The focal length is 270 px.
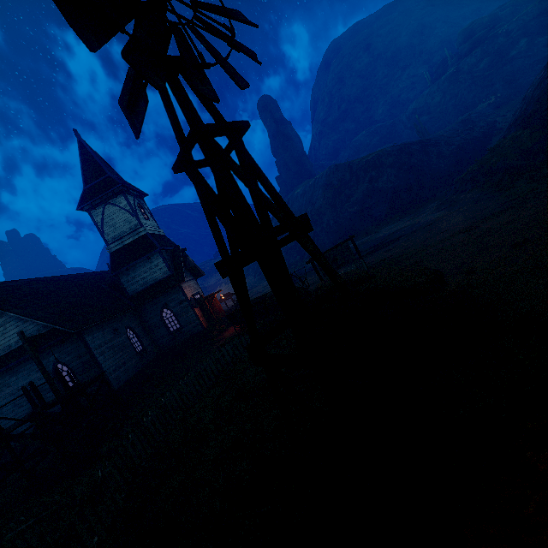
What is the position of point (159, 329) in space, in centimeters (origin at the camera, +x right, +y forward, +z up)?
(-886, 2123, -428)

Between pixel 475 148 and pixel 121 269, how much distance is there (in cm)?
4474

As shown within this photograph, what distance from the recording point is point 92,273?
1027 inches

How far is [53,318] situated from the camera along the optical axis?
1492 cm

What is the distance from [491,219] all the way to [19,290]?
2709 centimetres

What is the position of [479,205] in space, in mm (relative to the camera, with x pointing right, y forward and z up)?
(13144, 17562, 4363)

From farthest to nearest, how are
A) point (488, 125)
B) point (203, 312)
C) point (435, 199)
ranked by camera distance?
point (488, 125), point (435, 199), point (203, 312)

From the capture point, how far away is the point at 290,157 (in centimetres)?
7444

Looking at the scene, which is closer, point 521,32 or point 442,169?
point 442,169

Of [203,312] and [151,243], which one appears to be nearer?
[151,243]

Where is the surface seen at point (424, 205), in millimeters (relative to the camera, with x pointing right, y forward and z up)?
(18133, 33062, 8317)

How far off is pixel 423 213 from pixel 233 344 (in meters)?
24.4

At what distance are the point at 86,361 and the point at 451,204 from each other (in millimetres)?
29517

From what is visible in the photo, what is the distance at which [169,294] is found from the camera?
20984 millimetres

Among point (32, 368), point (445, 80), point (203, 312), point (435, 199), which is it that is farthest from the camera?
point (445, 80)

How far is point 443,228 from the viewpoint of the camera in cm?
1680

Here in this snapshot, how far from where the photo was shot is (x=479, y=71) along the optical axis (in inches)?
2009

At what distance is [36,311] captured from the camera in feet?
49.7

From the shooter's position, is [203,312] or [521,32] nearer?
[203,312]

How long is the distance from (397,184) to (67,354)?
39663 mm

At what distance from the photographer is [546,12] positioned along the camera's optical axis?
43.9 m

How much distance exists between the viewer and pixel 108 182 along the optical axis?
2086 cm

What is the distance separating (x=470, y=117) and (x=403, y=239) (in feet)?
134
